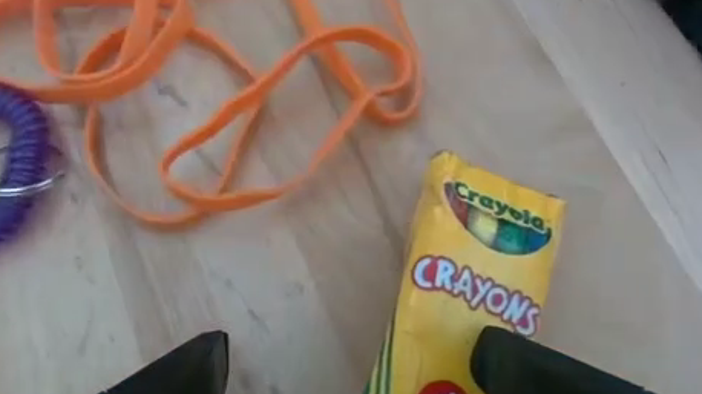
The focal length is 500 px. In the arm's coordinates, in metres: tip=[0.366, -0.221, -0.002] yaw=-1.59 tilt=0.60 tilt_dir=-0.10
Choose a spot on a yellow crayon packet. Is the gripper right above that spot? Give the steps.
Yellow crayon packet: at (466, 299)
Where the gripper would land: (353, 346)
Gap right in the picture ≈ 0.022 m
Gap up in the picture ≈ 0.008 m
Picture right, in the arm's axes = (cos(yaw), sin(yaw)) = (cos(-1.59), sin(-1.59)) = (-0.019, -1.000)
Picture up, in the arm's axes = (-sin(yaw), cos(yaw)) = (1.000, -0.019)
Move = gap right × picture right + gap up × picture up = 0.022 × (-0.019, -1.000) + 0.008 × (1.000, -0.019) = (0.008, -0.022) m
New position = tip + move = (0.366, -0.221) + (0.008, -0.022) = (0.374, -0.243) m
Length of the move = √(0.008² + (-0.022)²) = 0.023 m
Lined up (within 0.02 m)? 0.023 ≥ 0.02, so no
